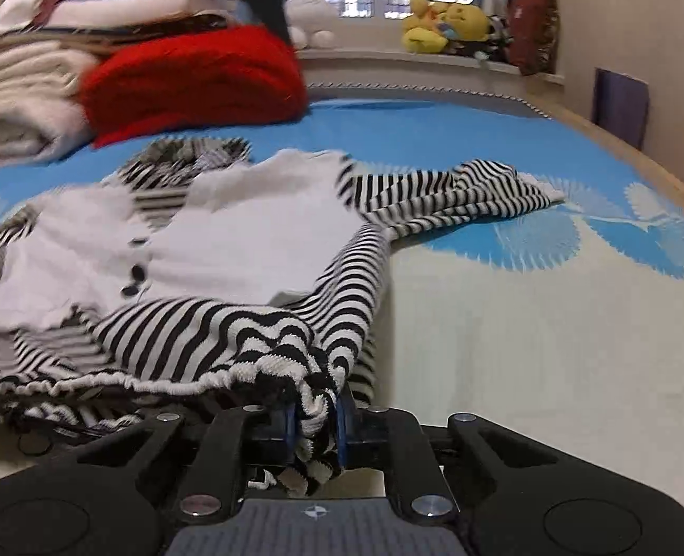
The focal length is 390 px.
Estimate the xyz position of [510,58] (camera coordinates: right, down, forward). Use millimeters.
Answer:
(691, -896, 1316)

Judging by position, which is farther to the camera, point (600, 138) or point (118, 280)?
point (600, 138)

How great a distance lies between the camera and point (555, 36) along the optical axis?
1.16 metres

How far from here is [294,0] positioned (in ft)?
4.07

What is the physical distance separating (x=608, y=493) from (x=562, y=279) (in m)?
0.41

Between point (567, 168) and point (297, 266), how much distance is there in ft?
2.15

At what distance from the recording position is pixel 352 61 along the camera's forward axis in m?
1.29

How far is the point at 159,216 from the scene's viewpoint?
0.48 meters

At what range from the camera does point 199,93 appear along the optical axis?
2.806 ft

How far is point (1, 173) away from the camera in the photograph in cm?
81.4

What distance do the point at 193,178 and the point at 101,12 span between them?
0.82 m

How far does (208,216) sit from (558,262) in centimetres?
44.0

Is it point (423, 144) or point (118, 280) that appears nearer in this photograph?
point (118, 280)

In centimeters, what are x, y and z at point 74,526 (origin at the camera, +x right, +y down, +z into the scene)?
(-4.0, 3.7, 4.0)

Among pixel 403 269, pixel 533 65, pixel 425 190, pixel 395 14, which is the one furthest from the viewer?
pixel 395 14

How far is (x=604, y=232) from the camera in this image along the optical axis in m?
0.50

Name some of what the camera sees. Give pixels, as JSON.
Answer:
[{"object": "striped hem", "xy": [225, 335]}]

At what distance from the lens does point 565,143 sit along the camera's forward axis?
2.824ft
